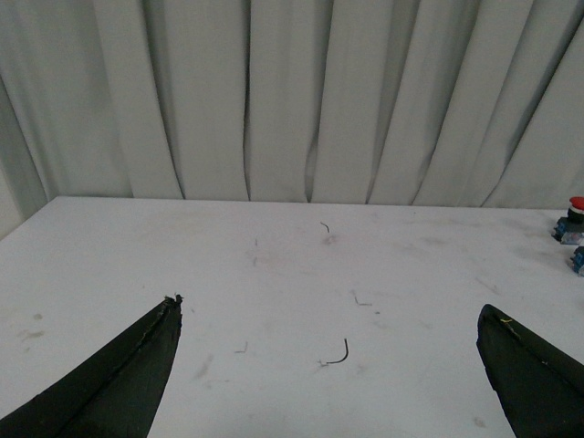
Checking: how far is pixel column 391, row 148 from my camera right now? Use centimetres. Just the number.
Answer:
62
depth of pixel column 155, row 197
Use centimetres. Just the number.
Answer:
69
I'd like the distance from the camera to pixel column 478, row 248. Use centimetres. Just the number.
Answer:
59
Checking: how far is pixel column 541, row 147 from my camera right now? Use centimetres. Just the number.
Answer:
63
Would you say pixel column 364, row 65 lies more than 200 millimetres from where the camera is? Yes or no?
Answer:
Yes
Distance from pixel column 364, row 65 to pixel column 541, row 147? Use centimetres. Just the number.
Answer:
35
